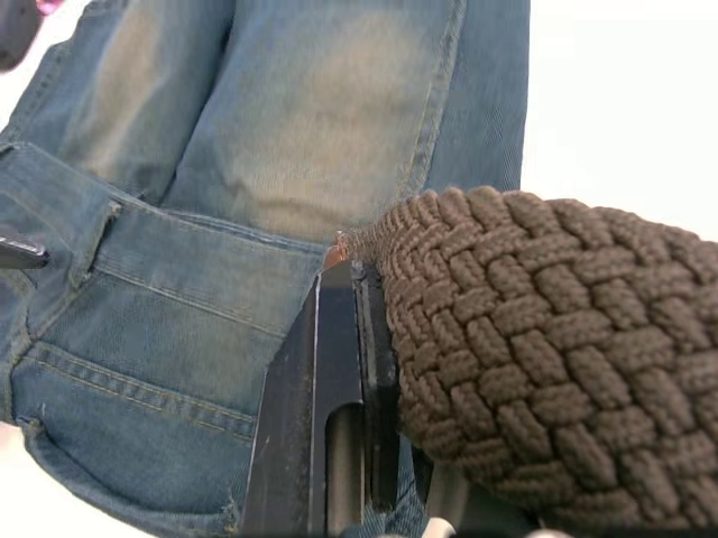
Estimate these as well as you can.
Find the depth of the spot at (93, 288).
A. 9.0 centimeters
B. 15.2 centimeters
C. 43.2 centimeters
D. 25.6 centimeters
D
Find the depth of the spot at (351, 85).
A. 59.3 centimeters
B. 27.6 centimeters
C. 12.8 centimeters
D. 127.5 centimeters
B
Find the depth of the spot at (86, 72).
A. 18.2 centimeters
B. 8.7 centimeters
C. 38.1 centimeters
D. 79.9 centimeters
C
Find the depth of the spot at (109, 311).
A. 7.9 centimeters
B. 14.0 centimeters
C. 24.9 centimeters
C
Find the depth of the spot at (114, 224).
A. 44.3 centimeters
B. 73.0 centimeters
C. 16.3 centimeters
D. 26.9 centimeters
D
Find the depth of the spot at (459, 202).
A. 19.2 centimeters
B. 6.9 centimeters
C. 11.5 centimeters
B
